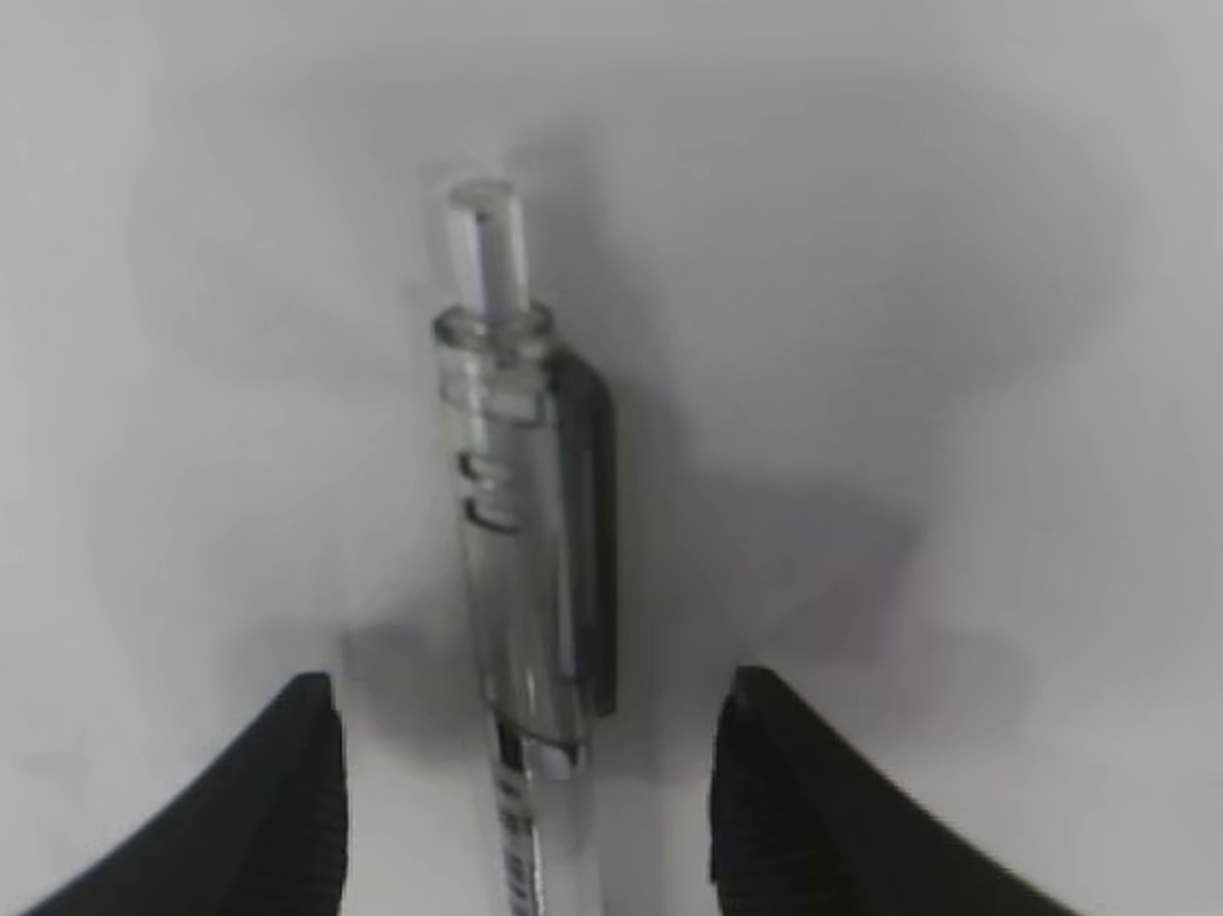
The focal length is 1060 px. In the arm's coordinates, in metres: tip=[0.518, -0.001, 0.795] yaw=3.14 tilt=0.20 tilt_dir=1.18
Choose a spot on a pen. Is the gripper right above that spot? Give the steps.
Pen: pixel (535, 715)
Where the gripper would land: (524, 702)
Offset right in the picture ≈ 0.002 m
Offset up in the picture ≈ 0.006 m
Picture right, in the arm's axes = (cos(yaw), sin(yaw)) = (cos(3.14), sin(3.14)) = (-1.000, 0.002)
Picture up, in the arm's axes = (-sin(yaw), cos(yaw)) = (-0.002, -1.000)
Move = offset right · picture right + offset up · picture up = 0.002 · (-1.000, 0.002) + 0.006 · (-0.002, -1.000) = (-0.002, -0.006) m
New position = tip + move = (0.518, -0.001) + (-0.002, -0.006) = (0.516, -0.007) m
Distance to move = √((-0.002)² + (-0.006)²) = 0.006 m
Lined up (within 0.02 m)? 0.006 < 0.02, so yes
